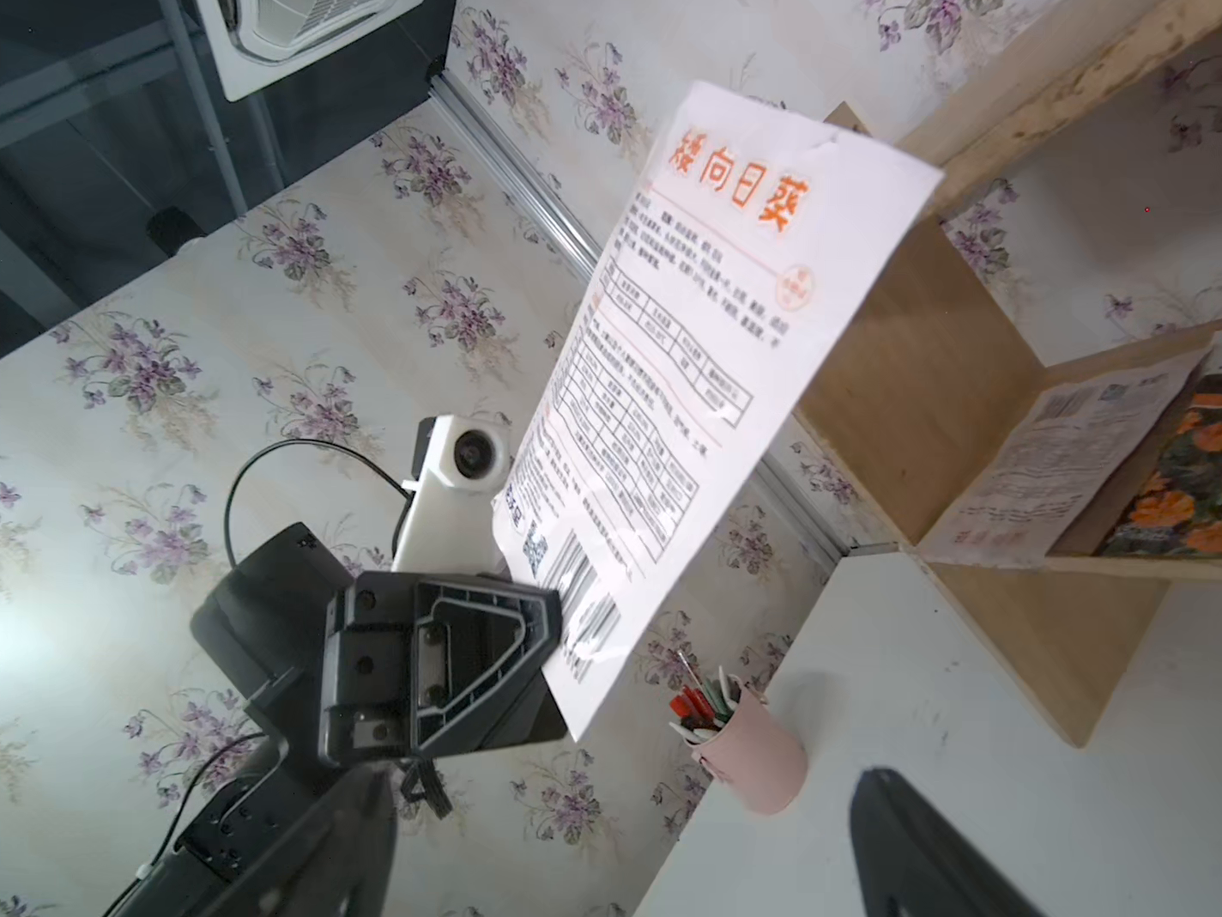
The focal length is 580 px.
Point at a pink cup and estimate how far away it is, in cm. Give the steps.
Position in the image: (751, 757)
Edge pixels: (729, 788), (784, 728)
Span in the image = √((784 - 729)² + (788 - 728)²) = 81 px
Physical span ≈ 8.7 cm
Depth = focal length · physical span / span in the image = 580 · 8.7 / 81 = 62.3 cm
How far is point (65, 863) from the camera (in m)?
0.571
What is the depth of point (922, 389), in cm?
45.2
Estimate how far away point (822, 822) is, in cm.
59.4
